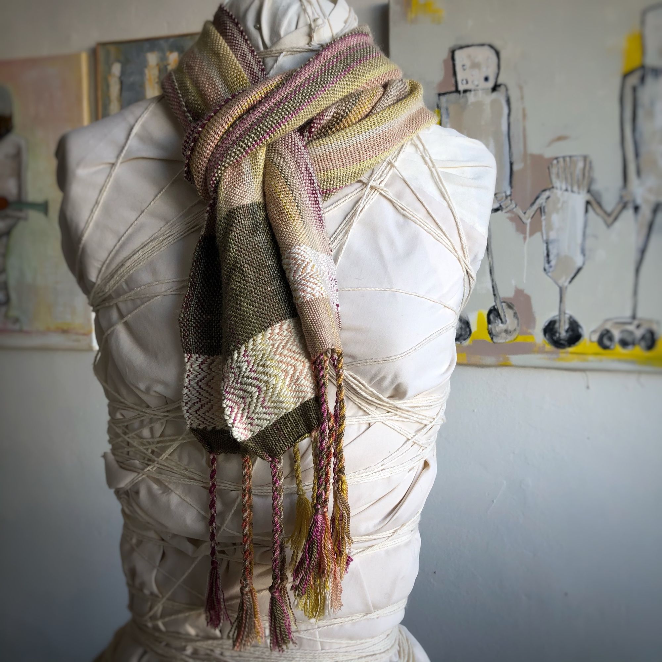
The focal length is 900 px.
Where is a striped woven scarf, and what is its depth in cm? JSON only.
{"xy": [278, 285], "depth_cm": 77.7}
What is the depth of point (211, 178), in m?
0.794
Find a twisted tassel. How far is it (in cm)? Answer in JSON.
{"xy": [320, 525], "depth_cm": 78.1}
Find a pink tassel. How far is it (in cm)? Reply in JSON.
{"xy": [213, 580], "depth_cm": 85.1}
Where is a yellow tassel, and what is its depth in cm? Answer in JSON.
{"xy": [300, 511], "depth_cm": 82.8}
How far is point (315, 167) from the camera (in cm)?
80.5
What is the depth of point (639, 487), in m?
1.276
